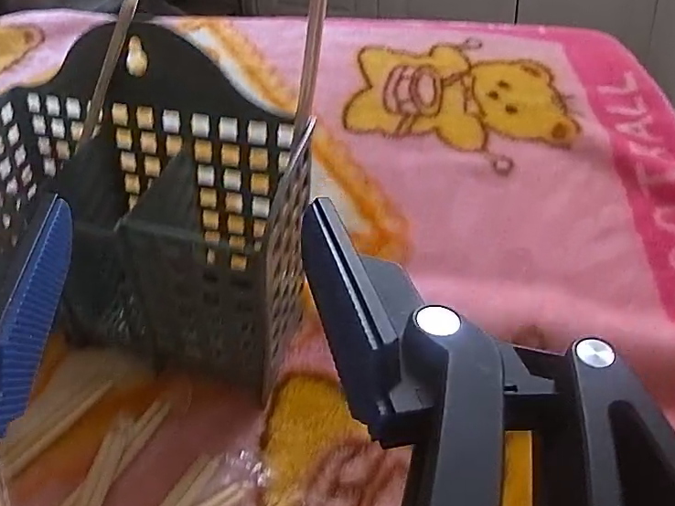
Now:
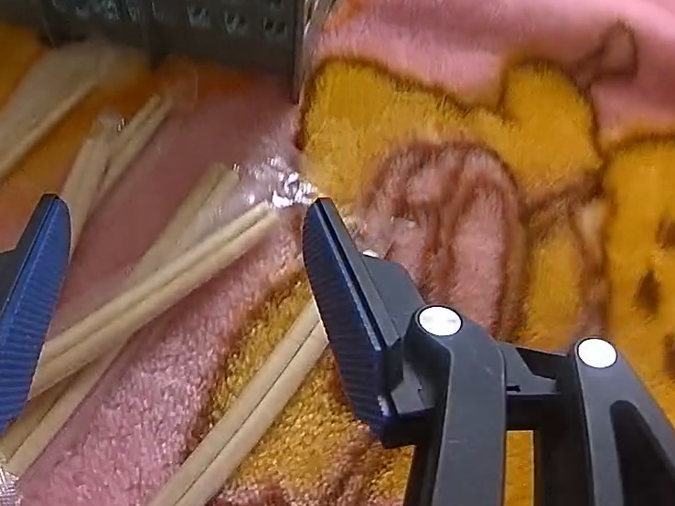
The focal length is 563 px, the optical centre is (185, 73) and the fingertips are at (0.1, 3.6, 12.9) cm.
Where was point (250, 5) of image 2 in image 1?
[230, 331]
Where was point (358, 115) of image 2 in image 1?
[310, 419]
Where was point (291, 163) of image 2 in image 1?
[256, 455]
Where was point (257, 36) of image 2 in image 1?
[235, 356]
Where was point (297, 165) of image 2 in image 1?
[261, 457]
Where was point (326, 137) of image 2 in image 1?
[284, 436]
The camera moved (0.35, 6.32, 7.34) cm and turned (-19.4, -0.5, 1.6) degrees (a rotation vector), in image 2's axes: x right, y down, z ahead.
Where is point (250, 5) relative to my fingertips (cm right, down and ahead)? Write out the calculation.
Same point in image 1: (230, 331)
Lens distortion: too large to triangulate
Estimated depth ≈ 18.6 cm
Right of the camera = (x − centre x) × depth / focal length = (250 − 185) × 18.6 / 563 = 2.1 cm
Down from the camera = (y − centre y) × depth / focal length = (5 − 73) × 18.6 / 563 = -2.2 cm
Offset = (right, down, depth) − fingertips = (2.1, -2.2, 18.6) − (0.1, 3.6, 12.9) = (2.0, -5.8, 5.7) cm
Between the fingers? no
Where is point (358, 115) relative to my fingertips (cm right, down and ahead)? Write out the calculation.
Same point in image 1: (310, 419)
Lens distortion: too large to triangulate
Estimated depth ≈ 19.1 cm
Right of the camera ≈ 6.1 cm
Down from the camera ≈ 1.5 cm
Offset = (right, down, depth) − fingertips = (6.1, 1.5, 19.1) − (0.1, 3.6, 12.9) = (6.0, -2.1, 6.2) cm
Between the fingers? no
